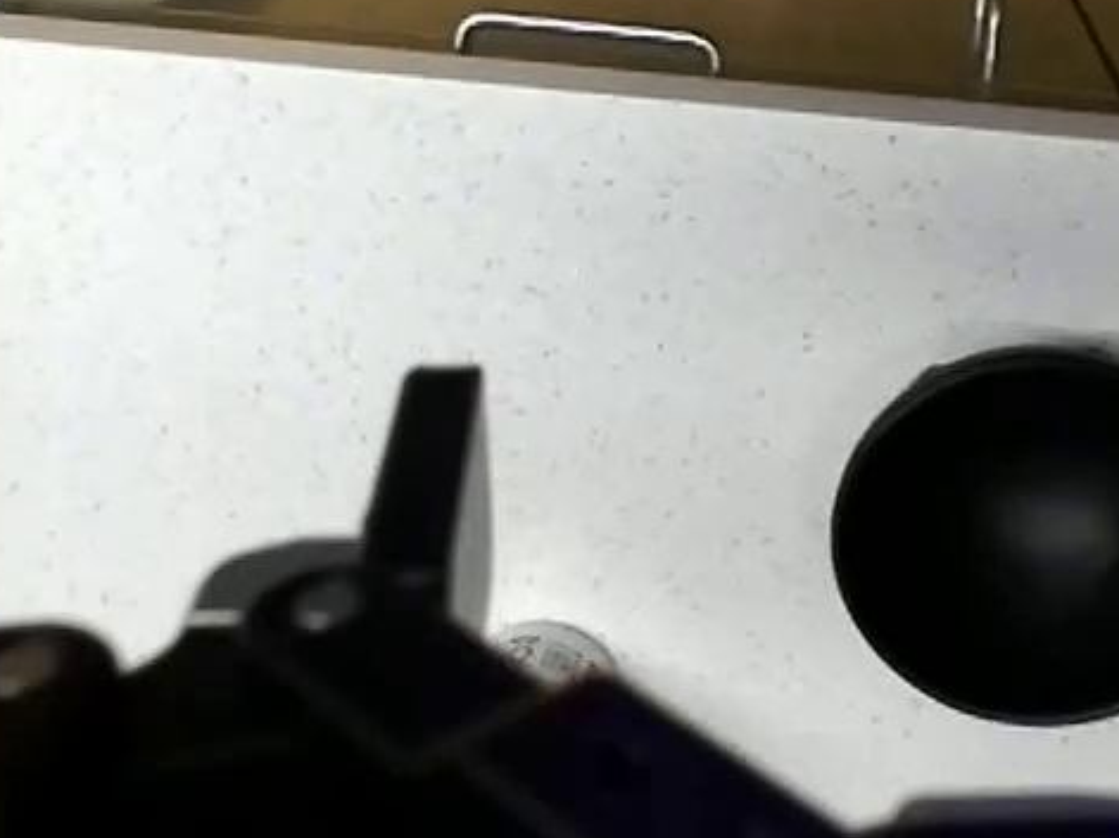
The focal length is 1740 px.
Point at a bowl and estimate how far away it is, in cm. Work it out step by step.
Position in the image: (1041, 535)
Edges: (1041, 345), (1041, 725)
Size in pixels = 725 - 345 = 380 px
Actual size ~ 11.8 cm
Depth = focal length * actual size / size in pixels = 1740 * 11.8 / 380 = 54.0 cm
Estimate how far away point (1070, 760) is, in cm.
59.9
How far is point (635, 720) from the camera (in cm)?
9.7
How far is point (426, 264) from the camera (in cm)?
57.7
